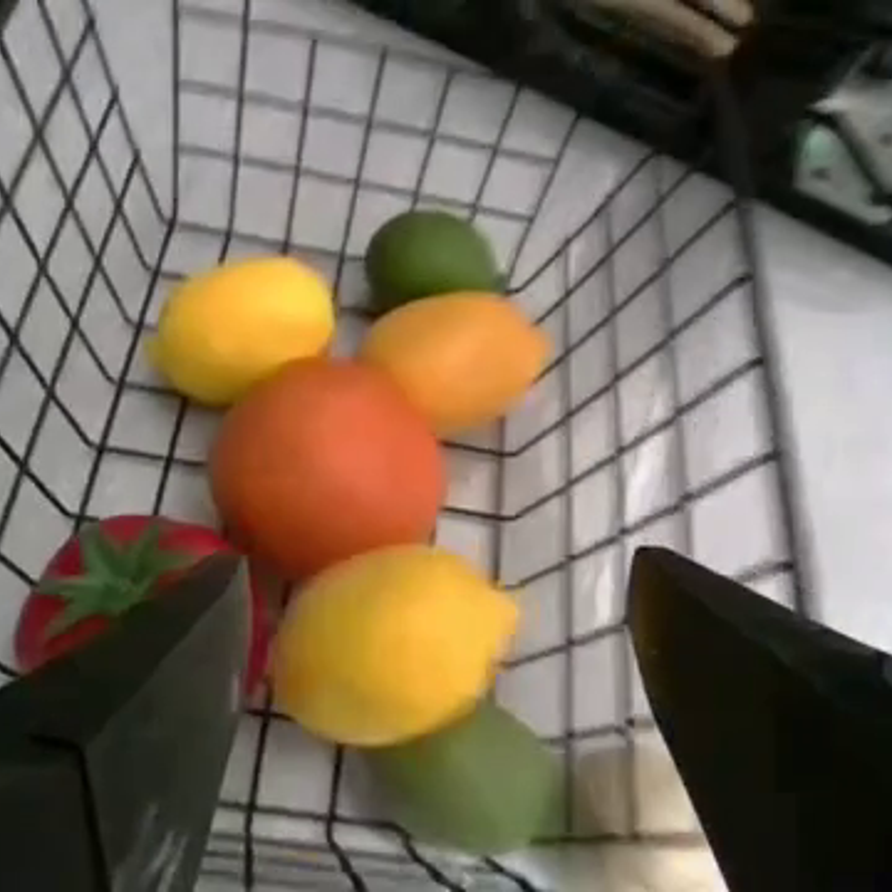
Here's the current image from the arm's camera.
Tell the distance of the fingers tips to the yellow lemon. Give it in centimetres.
8.8 cm.
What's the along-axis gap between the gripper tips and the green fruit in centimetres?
7.6 cm.
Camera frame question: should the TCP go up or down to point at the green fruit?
Down.
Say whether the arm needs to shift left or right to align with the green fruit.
Right.
